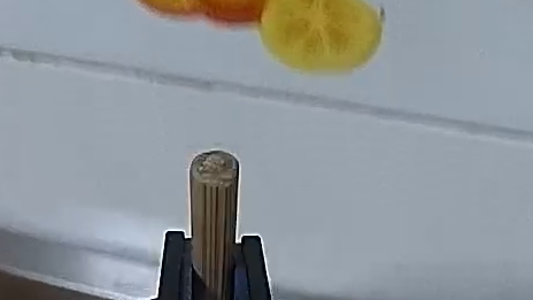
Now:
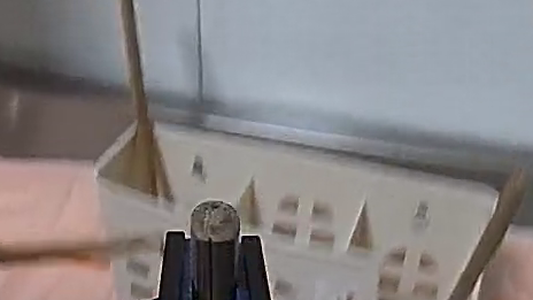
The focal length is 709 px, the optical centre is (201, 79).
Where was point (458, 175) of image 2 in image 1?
out of view
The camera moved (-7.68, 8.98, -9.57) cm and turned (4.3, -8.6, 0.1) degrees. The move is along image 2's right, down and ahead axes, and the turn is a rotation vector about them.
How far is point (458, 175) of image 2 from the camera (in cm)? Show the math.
Same point in image 1: out of view, so can't triangulate
Depth by eye ≈ 40.3 cm
